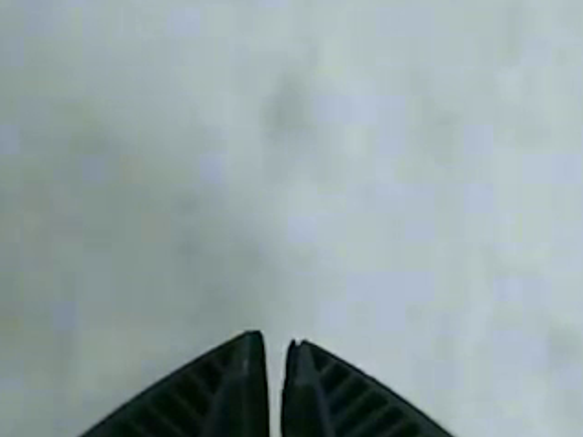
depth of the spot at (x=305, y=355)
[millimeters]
About 120 mm
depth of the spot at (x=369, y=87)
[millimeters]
About 122 mm
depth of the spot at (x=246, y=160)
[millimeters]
About 126 mm
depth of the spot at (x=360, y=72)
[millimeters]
About 122 mm
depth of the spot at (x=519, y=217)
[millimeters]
About 127 mm
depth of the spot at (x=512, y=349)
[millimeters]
About 132 mm
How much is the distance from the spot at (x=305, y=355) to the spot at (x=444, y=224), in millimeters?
About 30 mm
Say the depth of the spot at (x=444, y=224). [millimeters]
About 127 mm
